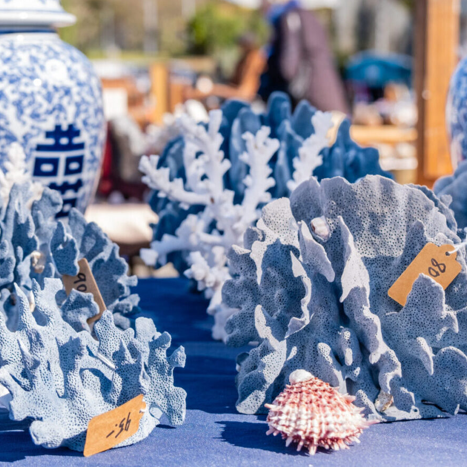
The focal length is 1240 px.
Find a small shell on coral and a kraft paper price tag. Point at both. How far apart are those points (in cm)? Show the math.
Small shell on coral: at (315, 414), depth ~ 88.3 cm
Kraft paper price tag: at (428, 267), depth ~ 94.3 cm
Difference in the image plane ~ 13.6 cm
Depth difference = 94.3 - 88.3 = 6.0 cm
Straight-line distance = sqrt(difference in the image plane**2 + depth difference**2) = sqrt(13.6**2 + 6.0**2) = 14.9 cm
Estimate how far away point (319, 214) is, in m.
0.961
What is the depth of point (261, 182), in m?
1.136
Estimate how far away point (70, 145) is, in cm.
121.8
